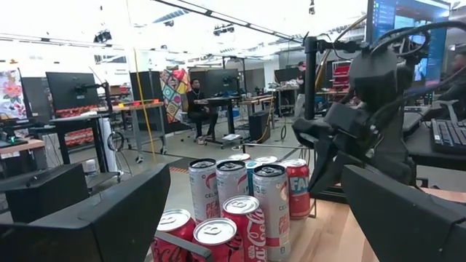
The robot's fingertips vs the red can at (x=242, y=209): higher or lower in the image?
Higher.
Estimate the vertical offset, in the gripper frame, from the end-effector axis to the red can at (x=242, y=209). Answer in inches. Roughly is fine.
6 inches down.
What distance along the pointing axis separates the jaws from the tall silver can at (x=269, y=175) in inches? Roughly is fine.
9 inches.
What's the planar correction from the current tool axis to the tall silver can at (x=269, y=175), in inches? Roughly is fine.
2 inches right / 5 inches down.
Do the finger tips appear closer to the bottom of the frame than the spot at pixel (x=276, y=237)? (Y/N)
N.
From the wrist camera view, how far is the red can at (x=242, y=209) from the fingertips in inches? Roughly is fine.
10 inches.
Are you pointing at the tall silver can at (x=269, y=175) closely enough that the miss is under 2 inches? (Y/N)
N.
